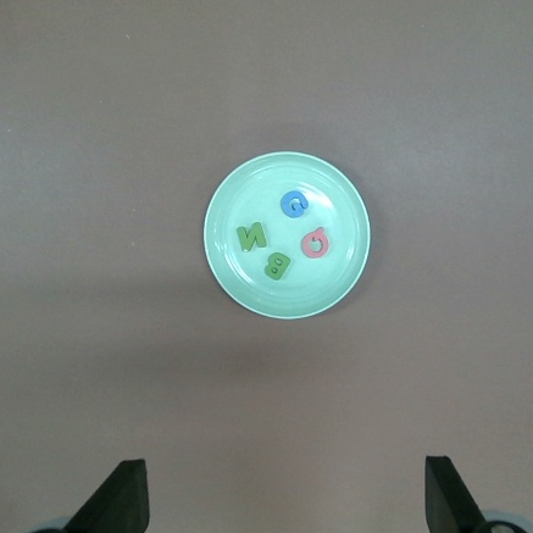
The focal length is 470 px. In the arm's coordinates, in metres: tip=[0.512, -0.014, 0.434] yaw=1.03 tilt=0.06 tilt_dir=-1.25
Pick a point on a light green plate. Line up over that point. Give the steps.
Light green plate: at (286, 226)
Spot straight below the gripper: (318, 287)
Error right in the picture ≈ -0.040 m
Error up in the picture ≈ 0.076 m
Picture right, in the arm's axes = (cos(yaw), sin(yaw)) = (cos(1.03), sin(1.03)) = (0.515, 0.857)
Picture up, in the arm's axes = (-sin(yaw), cos(yaw)) = (-0.857, 0.515)
Move = error right * picture right + error up * picture up = -0.040 * (0.515, 0.857) + 0.076 * (-0.857, 0.515) = (-0.086, 0.005) m
Goal = tip + move = (0.512, -0.014) + (-0.086, 0.005) = (0.426, -0.009) m
Distance to move = sqrt((-0.086)^2 + 0.005^2) = 0.086 m
Lined up before moving (within 0.02 m)? 0.086 >= 0.02, so no
